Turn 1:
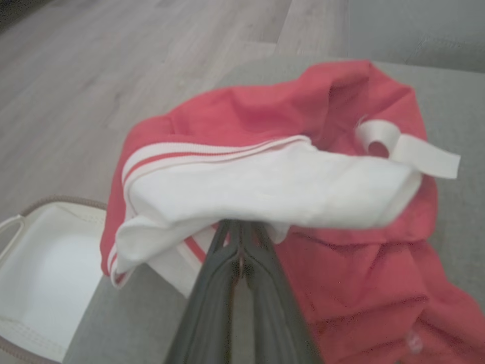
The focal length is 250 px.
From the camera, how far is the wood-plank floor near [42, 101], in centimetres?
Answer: Depth: 90.1 cm.
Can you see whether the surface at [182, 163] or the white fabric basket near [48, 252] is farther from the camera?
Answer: Looks like the white fabric basket near [48, 252].
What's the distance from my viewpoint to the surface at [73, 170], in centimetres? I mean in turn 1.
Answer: Roughly 69.8 cm.
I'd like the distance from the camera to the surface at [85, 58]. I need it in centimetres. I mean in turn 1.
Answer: It's about 106.7 cm away.
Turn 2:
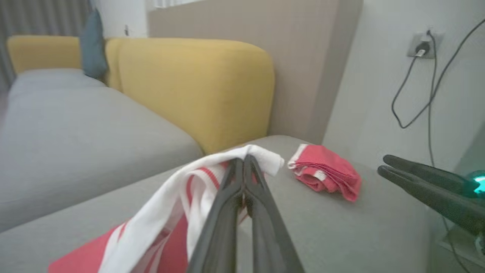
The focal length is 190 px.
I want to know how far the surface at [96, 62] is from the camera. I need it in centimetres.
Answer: About 136.6 cm from the camera.
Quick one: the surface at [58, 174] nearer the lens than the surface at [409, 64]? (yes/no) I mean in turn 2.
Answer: Yes
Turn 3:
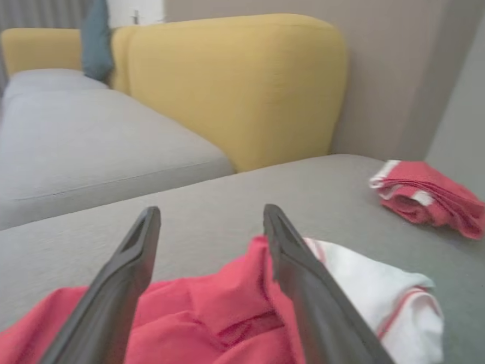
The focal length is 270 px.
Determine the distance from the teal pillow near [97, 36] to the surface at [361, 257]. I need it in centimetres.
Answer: My estimate is 182.8 cm.
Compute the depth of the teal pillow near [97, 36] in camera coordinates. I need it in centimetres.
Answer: 148.9 cm or so.
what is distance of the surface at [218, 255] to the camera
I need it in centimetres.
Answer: 29.6 cm.
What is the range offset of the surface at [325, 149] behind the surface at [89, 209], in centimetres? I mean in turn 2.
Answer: About 16.6 cm further away.
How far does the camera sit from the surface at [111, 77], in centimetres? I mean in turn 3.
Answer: The depth is 160.7 cm.
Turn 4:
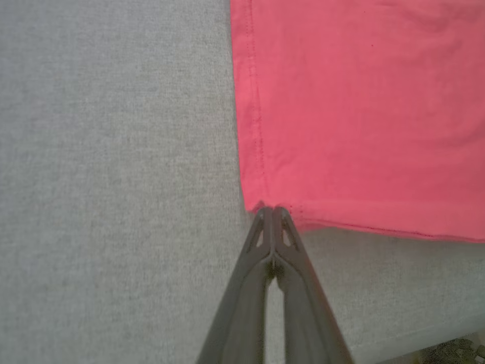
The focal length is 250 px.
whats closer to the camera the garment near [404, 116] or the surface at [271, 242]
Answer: The surface at [271, 242], it seems.
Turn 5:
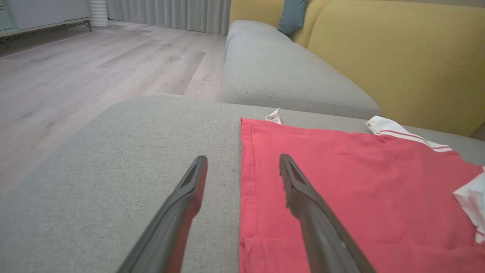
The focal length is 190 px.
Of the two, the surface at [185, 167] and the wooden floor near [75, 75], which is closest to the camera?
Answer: The surface at [185, 167], it seems.
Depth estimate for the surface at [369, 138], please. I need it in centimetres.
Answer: Somewhere near 32.3 cm.
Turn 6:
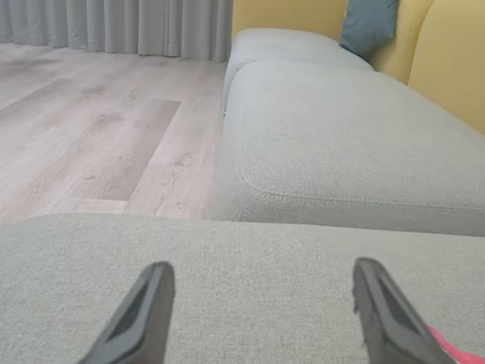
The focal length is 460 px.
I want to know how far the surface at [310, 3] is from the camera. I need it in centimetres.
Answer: Estimated at 271.6 cm.
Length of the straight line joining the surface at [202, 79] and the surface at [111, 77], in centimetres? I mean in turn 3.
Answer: That's roughly 109.7 cm.
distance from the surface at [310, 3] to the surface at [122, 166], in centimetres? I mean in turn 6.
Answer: Just about 169.6 cm.
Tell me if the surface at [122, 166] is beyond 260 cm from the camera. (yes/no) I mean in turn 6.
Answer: No
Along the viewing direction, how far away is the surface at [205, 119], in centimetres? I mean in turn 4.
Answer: I'd say 17.3 cm.
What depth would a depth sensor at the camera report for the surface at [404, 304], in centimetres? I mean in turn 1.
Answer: 10.8 cm, roughly.
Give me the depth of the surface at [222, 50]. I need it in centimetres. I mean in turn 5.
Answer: 238.8 cm from the camera.
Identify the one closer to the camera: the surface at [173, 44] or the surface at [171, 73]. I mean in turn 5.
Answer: The surface at [171, 73] is closer to the camera.
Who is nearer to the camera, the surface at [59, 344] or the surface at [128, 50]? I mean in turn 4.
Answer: The surface at [59, 344] is closest.
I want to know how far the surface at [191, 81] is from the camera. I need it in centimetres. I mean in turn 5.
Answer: Roughly 142.4 cm.
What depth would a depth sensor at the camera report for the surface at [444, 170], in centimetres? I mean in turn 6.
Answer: Looks like 69.4 cm.
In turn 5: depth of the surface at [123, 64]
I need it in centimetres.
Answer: The surface at [123, 64] sits about 149.6 cm away.
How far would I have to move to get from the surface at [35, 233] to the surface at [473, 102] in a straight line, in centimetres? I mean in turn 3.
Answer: Looks like 108.9 cm.
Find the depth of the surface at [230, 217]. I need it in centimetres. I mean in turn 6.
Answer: Roughly 66.8 cm.
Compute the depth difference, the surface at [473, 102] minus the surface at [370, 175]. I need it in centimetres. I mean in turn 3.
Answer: About 23.1 cm further away.
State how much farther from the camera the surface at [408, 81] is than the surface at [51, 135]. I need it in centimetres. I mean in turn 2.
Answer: Around 13.5 cm, I think.
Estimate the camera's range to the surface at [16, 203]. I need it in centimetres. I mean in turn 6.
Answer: It's roughly 126.1 cm from the lens.
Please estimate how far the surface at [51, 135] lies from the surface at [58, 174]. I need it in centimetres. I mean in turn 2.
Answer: approx 22.5 cm
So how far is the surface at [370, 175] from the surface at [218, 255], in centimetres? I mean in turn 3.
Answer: I'd say 42.0 cm.
